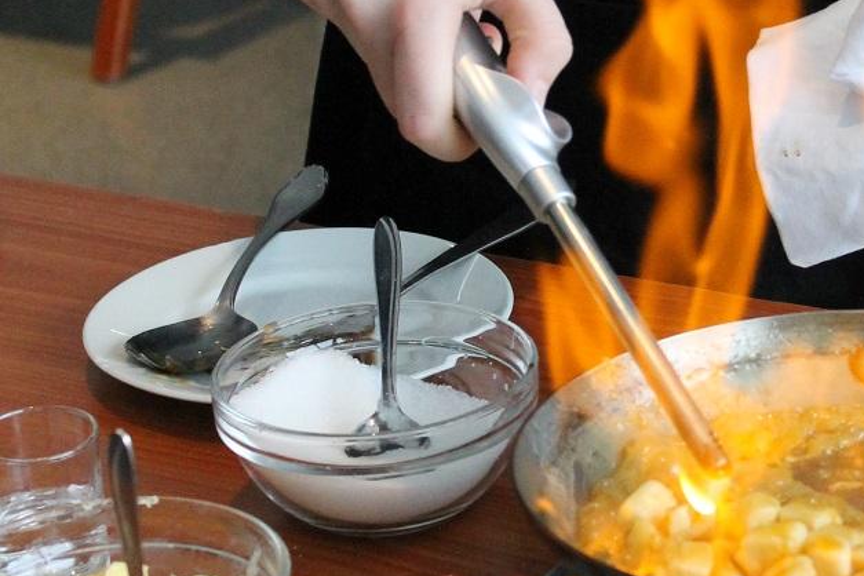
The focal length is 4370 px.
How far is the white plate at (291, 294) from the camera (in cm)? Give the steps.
Endpoints: (101, 373), (493, 261)
Real size ≈ 18.8 cm
Size in the image = √((493 - 101)² + (373 - 261)²) = 408 px
Distance from the camera = focal length · real size / size in the image = 4370 · 18.8 / 408 = 201.4 cm
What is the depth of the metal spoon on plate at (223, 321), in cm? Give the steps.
Endpoints: (134, 362), (326, 173)
Real size ≈ 12.0 cm
Size in the image = √((326 - 134)² + (362 - 173)²) = 269 px
Distance from the camera = focal length · real size / size in the image = 4370 · 12.0 / 269 = 194.9 cm
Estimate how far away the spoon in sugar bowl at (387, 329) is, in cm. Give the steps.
Endpoints: (387, 218), (363, 453)
Real size ≈ 10.1 cm
Size in the image = √((387 - 363)² + (453 - 218)²) = 236 px
Distance from the camera = focal length · real size / size in the image = 4370 · 10.1 / 236 = 187.0 cm
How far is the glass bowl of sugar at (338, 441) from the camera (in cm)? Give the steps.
Endpoints: (212, 405), (537, 405)
Real size ≈ 13.7 cm
Size in the image = 537 - 212 = 325 px
Distance from the camera = focal length · real size / size in the image = 4370 · 13.7 / 325 = 184.2 cm
